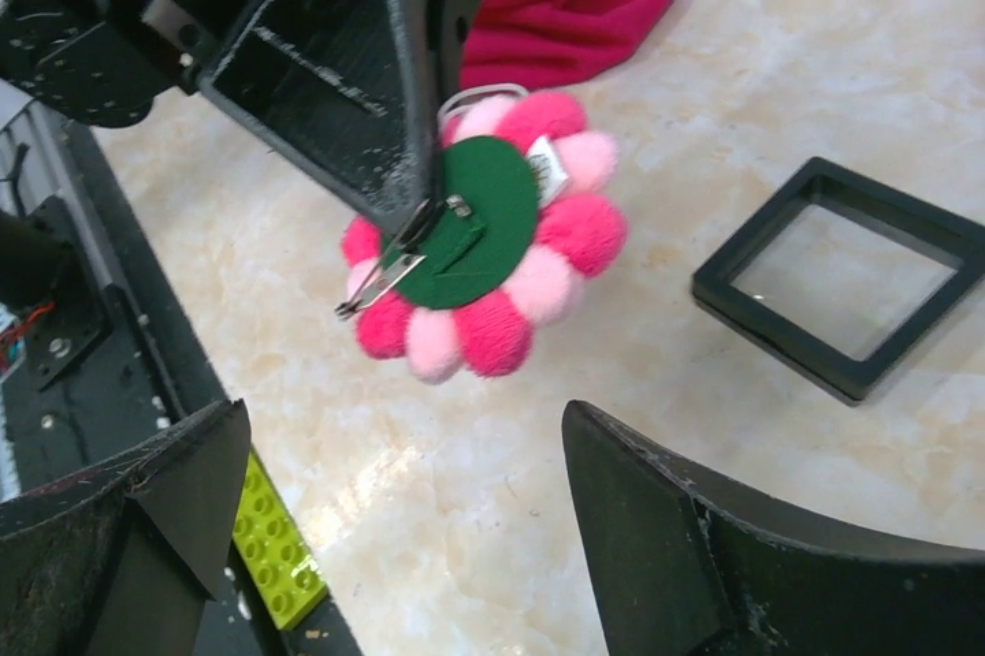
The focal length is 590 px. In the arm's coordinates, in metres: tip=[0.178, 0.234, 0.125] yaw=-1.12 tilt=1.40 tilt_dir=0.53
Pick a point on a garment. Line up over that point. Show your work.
Garment: pixel (542, 44)
Where the gripper would land: (526, 507)
Error right in the image ≈ 0.039 m
Error up in the image ≈ 0.232 m
Image right, in the arm's axes = (cos(yaw), sin(yaw)) = (cos(-1.12), sin(-1.12)) = (0.436, -0.900)
Image up, in the arm's axes = (-sin(yaw), cos(yaw)) = (0.900, 0.436)
Move = error right × image right + error up × image up = 0.039 × (0.436, -0.900) + 0.232 × (0.900, 0.436) = (0.226, 0.066) m
Goal = tip + move = (0.178, 0.234) + (0.226, 0.066) = (0.404, 0.300) m
Distance to move = √(0.226² + 0.066²) = 0.235 m
Already lined up (within 0.02 m)? 0.235 ≥ 0.02, so no
